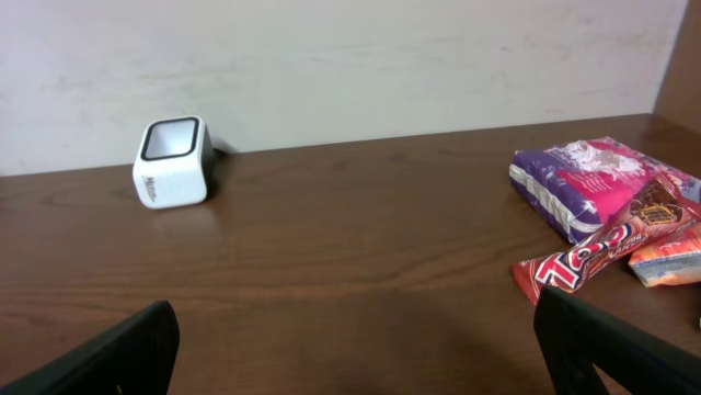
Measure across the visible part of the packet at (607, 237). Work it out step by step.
True size ≈ 16.7 cm
Endpoints: (519, 288), (680, 195)
Size in pixels = √((680 - 519)² + (288 - 195)²) = 186 px
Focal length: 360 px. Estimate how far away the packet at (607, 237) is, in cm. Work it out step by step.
Distance from the camera = focal length · true size / size in pixels = 360 · 16.7 / 186 = 32.3 cm
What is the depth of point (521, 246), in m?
0.36
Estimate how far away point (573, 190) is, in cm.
34.2
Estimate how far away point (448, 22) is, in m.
0.52
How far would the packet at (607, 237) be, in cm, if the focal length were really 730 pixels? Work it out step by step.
Distance from the camera = focal length · true size / size in pixels = 730 · 16.7 / 186 = 65.5 cm
